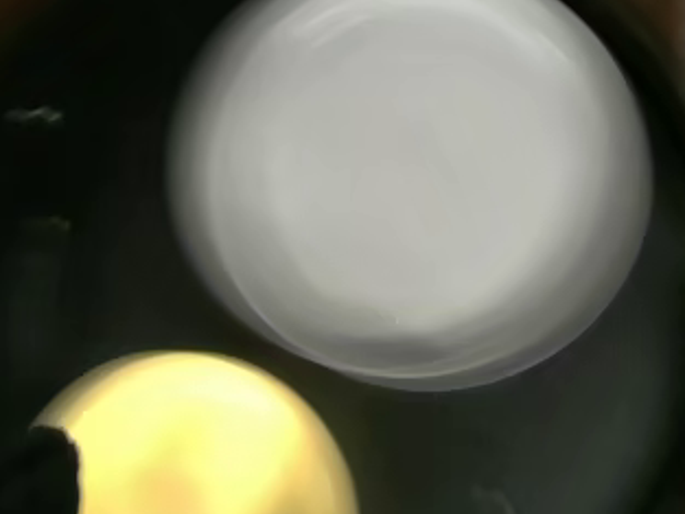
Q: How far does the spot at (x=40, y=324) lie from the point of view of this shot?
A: ~335 mm
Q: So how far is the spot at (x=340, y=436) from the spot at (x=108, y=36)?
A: ~221 mm
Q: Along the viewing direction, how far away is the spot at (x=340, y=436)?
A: ~311 mm
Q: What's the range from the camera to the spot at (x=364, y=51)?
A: ~330 mm
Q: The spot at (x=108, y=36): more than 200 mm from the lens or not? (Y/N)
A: Y
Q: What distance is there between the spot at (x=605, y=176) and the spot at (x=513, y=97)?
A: ~55 mm
